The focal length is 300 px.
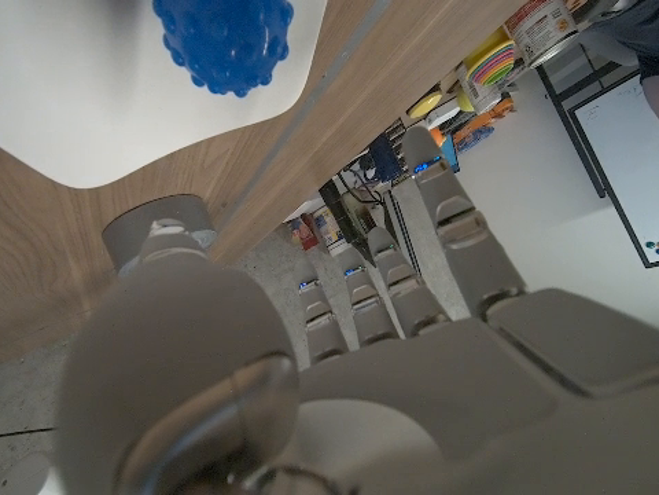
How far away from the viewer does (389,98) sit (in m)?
0.459

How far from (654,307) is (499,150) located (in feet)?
3.731

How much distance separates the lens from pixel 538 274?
214.4 cm

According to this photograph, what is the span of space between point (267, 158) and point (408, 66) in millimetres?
207

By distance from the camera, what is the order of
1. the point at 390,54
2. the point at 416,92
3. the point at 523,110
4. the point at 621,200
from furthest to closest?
the point at 523,110, the point at 621,200, the point at 416,92, the point at 390,54

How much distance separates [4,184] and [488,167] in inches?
92.84

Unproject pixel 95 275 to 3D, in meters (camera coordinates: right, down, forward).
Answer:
(-0.401, 0.044, 0.481)

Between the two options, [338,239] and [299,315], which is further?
[338,239]

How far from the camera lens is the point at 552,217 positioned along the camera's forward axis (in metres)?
1.999

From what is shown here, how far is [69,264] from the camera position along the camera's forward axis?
1.275ft

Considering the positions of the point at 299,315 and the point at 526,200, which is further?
the point at 526,200

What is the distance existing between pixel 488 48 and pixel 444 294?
1.551m

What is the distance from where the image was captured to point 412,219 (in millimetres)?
1975

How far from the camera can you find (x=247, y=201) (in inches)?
21.49

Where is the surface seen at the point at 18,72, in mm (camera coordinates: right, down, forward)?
(-148, -77, 134)

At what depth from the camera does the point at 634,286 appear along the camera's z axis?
1860 millimetres

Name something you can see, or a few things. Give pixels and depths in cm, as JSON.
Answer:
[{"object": "ball", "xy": [225, 40], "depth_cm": 12.7}]

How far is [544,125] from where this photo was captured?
1.894 metres
